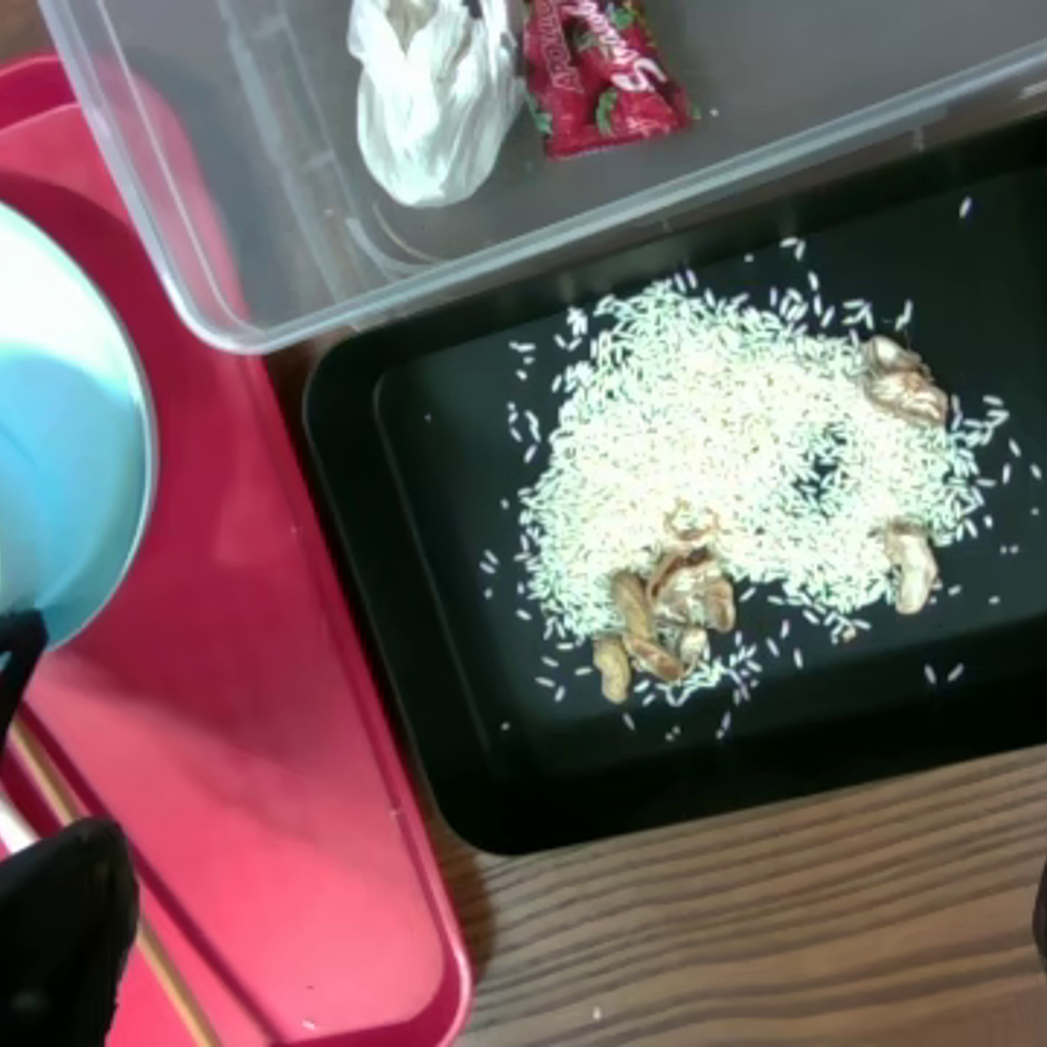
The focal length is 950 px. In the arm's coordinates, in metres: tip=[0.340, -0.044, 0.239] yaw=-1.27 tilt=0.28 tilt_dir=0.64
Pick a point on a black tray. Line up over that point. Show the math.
Black tray: at (1042, 277)
Going straight down, the gripper lands at: (653, 505)
Error right in the image: about 0.126 m
Error up in the image: about 0.078 m
Image right, in the arm's axes = (cos(yaw), sin(yaw)) = (cos(-1.27), sin(-1.27)) = (0.296, -0.955)
Image up, in the arm's axes = (-sin(yaw), cos(yaw)) = (0.955, 0.296)
Move = error right * image right + error up * image up = 0.126 * (0.296, -0.955) + 0.078 * (0.955, 0.296) = (0.112, -0.097) m
Target = tip + move = (0.340, -0.044) + (0.112, -0.097) = (0.452, -0.141) m
Length of the move = sqrt(0.112^2 + (-0.097)^2) = 0.148 m
Lined up before moving (within 0.02 m)? 0.148 >= 0.02, so no
